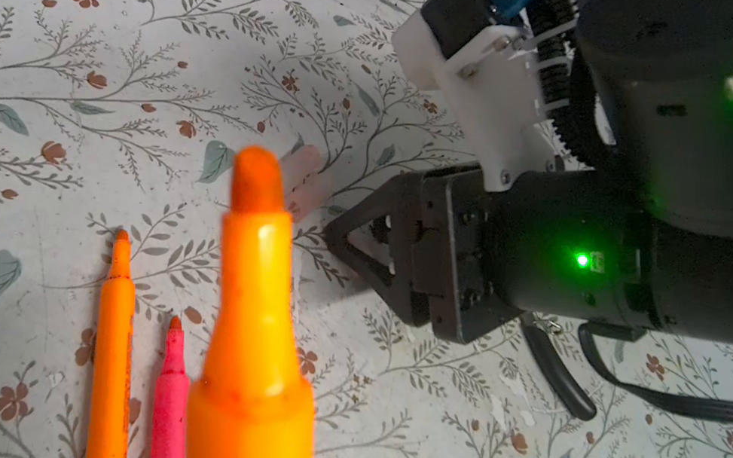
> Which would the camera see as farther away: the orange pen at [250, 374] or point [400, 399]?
Point [400, 399].
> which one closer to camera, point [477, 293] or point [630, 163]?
Point [630, 163].
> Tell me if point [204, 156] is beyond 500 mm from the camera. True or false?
False.
